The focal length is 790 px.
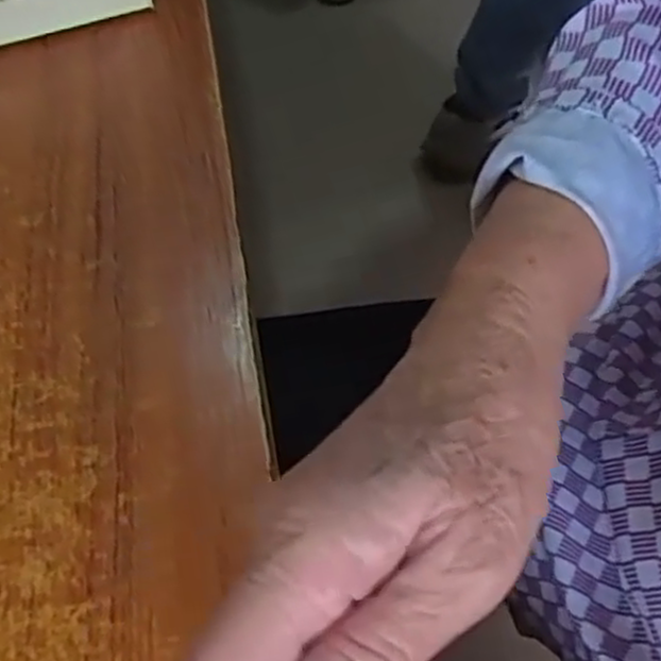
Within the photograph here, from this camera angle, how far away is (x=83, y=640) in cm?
25.8

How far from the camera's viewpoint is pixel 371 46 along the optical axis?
1.49 m

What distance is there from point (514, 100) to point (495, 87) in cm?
3.4

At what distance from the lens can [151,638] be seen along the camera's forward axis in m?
0.26

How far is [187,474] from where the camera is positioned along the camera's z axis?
0.951 feet

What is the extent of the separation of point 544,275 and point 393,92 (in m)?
1.40

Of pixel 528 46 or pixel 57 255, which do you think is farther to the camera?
pixel 528 46

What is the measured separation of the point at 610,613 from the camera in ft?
1.12

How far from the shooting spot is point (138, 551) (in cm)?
27.5

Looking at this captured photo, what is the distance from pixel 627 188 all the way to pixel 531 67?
857 mm

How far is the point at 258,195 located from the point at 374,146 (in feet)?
0.85

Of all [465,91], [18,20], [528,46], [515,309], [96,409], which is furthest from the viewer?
[465,91]

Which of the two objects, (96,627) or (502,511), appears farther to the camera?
(96,627)

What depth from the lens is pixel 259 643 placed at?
0.17m

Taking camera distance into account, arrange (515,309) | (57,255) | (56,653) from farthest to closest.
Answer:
(57,255) → (56,653) → (515,309)

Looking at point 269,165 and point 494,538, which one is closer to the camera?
point 494,538

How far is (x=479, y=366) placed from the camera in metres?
0.21

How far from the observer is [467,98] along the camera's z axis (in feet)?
3.65

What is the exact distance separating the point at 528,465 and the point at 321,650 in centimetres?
6.6

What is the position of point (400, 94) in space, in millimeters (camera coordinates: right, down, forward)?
(139, -472, 1559)

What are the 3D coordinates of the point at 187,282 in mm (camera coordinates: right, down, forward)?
(-63, -21, 345)

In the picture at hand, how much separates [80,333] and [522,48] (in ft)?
2.80

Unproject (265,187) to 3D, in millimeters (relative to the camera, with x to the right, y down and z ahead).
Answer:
(-126, -276, 1509)
